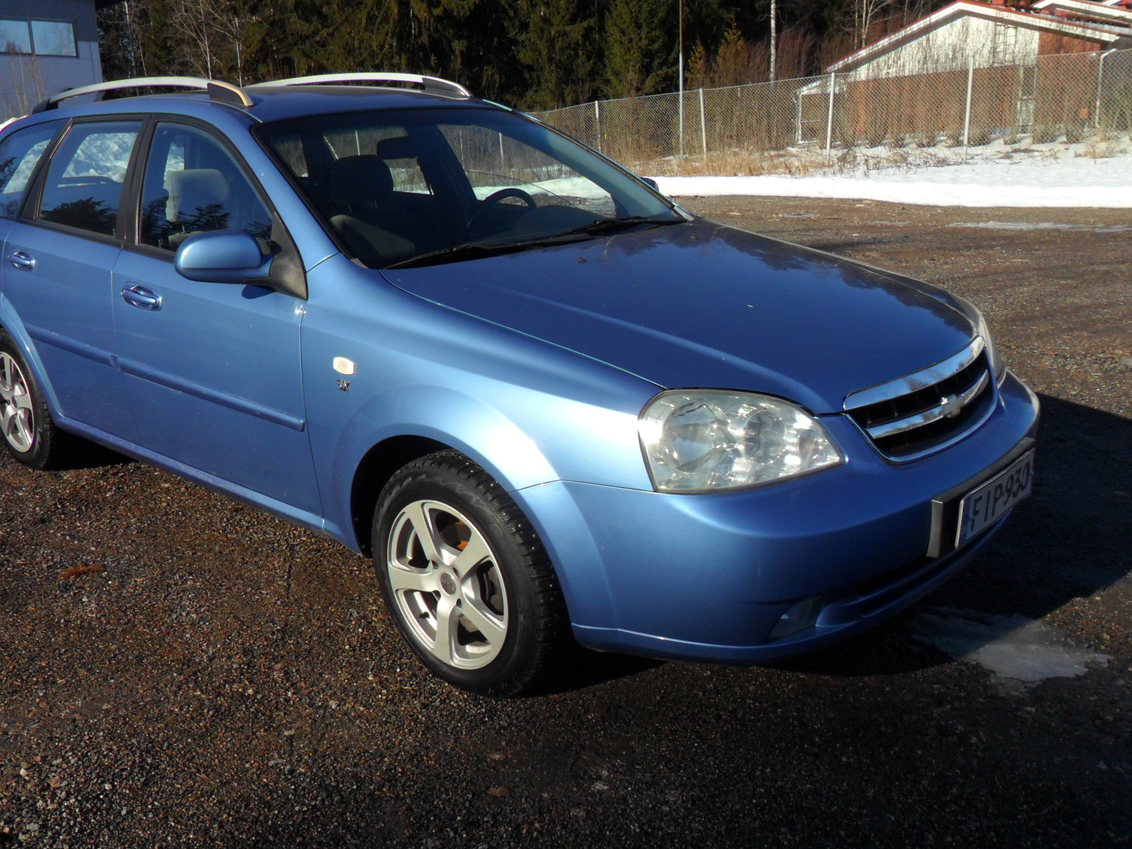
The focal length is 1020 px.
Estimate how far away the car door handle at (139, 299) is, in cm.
317.8
